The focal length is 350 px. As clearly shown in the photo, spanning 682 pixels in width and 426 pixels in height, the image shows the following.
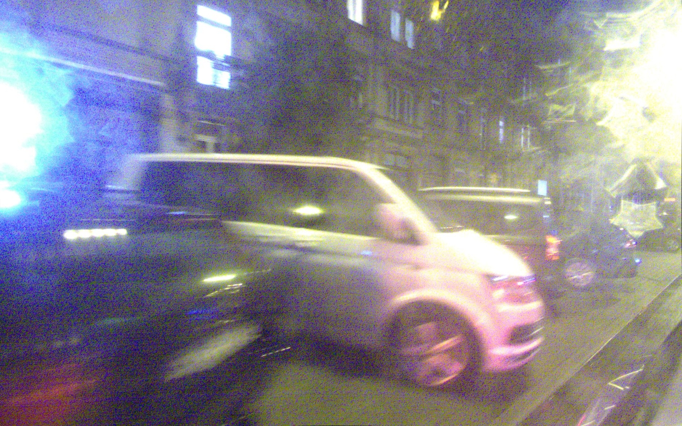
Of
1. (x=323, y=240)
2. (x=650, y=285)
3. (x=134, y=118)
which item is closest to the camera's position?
(x=323, y=240)

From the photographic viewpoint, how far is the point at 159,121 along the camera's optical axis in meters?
10.3

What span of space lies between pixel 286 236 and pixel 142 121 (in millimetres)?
9022

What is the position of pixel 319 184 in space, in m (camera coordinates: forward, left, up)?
(3.49, 0.17, 0.24)

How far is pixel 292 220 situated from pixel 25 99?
9.01m

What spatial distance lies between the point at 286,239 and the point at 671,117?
3280cm

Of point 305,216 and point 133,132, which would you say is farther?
point 133,132

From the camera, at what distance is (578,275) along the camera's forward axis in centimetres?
663

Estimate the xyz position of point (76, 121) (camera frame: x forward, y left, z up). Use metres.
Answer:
(8.97, 6.61, 2.15)

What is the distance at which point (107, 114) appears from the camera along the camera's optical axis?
9.65m

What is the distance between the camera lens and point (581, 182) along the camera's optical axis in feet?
116

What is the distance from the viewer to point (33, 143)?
8443 millimetres

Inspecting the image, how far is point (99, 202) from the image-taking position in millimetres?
1439

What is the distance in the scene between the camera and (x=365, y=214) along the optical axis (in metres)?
3.07

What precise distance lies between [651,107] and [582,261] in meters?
30.9

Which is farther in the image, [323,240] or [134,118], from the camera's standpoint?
[134,118]

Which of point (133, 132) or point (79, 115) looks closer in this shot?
point (79, 115)

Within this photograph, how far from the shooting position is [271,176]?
3508 millimetres

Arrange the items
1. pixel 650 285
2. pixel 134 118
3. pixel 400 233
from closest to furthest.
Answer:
1. pixel 400 233
2. pixel 650 285
3. pixel 134 118

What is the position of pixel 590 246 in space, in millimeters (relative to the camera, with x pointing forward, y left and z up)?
(6561, -4732, -680)

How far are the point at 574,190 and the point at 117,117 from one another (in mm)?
38757

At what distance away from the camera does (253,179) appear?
3512mm

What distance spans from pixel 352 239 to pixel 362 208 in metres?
0.30
